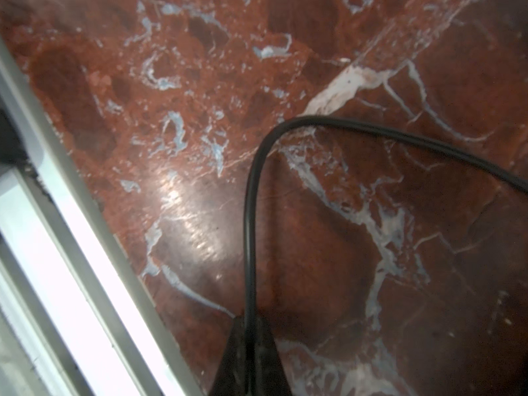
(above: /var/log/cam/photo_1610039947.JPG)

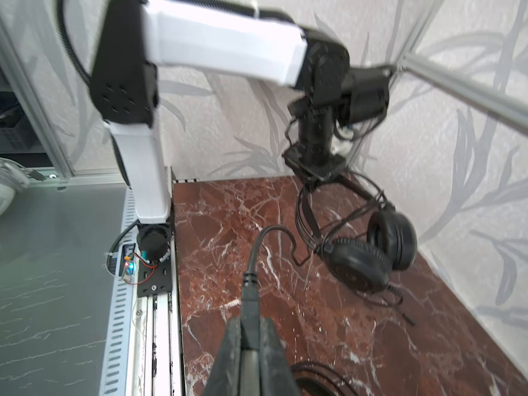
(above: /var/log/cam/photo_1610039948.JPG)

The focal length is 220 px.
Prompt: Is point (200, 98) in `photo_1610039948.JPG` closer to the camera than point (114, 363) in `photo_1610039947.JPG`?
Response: Nope.

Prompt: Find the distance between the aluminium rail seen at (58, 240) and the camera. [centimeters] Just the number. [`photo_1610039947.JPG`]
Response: 9.7

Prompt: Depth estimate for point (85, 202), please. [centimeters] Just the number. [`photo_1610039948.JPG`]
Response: 58.0

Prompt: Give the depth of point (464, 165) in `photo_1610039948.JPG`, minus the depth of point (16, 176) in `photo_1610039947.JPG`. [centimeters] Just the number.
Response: 54.8

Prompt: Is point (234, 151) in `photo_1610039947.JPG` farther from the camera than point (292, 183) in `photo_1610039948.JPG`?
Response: Nope.

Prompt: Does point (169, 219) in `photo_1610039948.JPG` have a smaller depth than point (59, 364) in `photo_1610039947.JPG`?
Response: Nope.

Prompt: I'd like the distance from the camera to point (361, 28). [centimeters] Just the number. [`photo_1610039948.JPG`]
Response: 66.3

